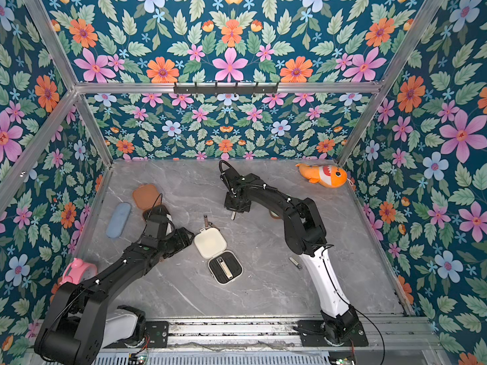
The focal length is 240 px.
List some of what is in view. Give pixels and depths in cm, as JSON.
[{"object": "small silver nail clipper", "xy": [293, 261], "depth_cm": 90.0}, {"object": "black hook rail", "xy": [195, 89], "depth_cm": 93.9}, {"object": "orange clownfish plush toy", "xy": [328, 175], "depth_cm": 105.8}]
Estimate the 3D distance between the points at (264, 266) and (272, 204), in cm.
32.6
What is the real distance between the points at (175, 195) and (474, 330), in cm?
102.8
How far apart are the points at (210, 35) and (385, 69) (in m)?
0.664
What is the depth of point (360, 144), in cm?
112.8
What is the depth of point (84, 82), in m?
0.950
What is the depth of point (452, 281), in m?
0.704
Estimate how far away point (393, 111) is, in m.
0.920
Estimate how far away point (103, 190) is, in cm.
115.4
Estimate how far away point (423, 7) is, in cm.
75.1
